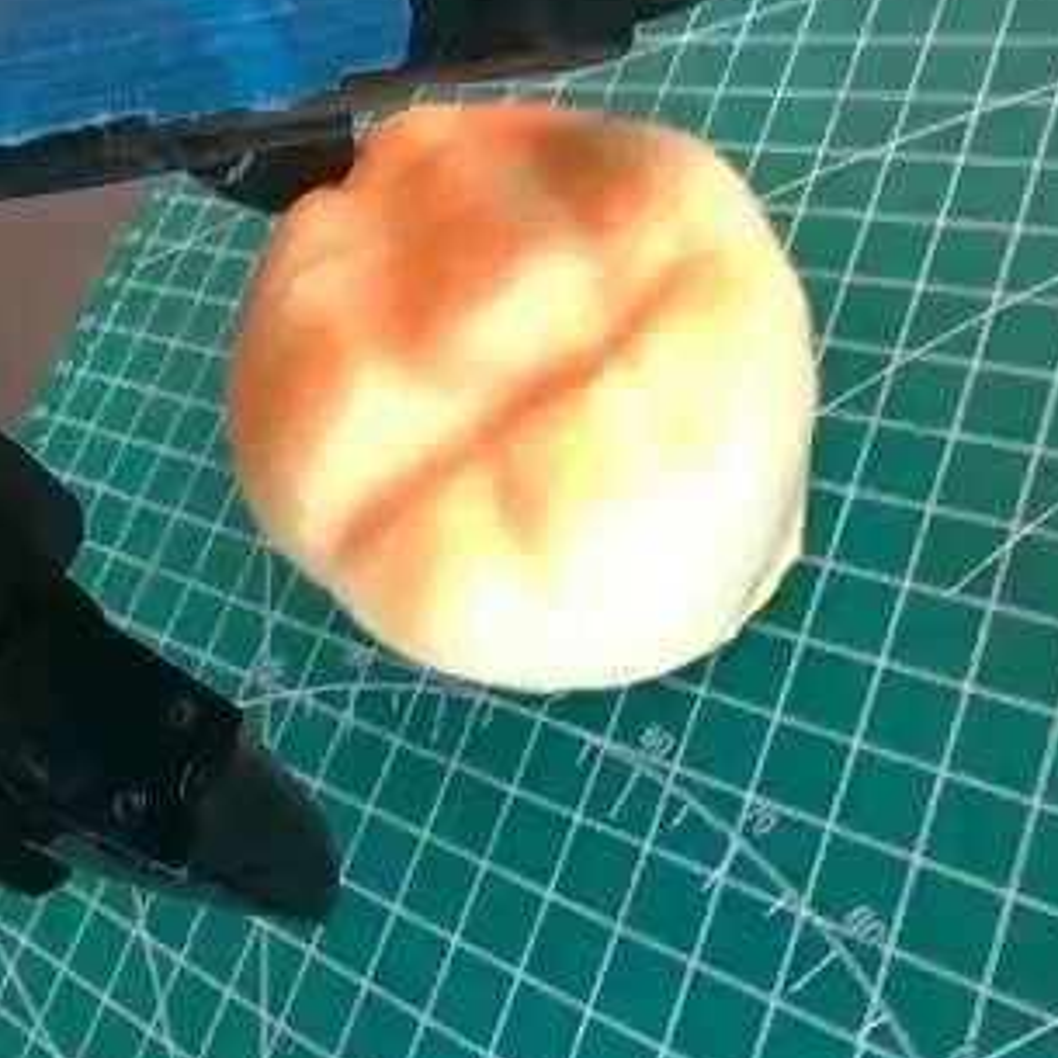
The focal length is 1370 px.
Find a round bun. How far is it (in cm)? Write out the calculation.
Pixel: (525, 365)
Endpoints: (230, 369), (810, 424)
Span in the image = √((810 - 230)² + (424 - 369)²) = 583 px
Actual span ≈ 6.8 cm
Distance from the camera = focal length · actual span / span in the image = 1370 · 6.8 / 583 = 16.0 cm
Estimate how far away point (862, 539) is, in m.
0.164
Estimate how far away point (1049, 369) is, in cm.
16.1
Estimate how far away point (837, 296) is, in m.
0.181
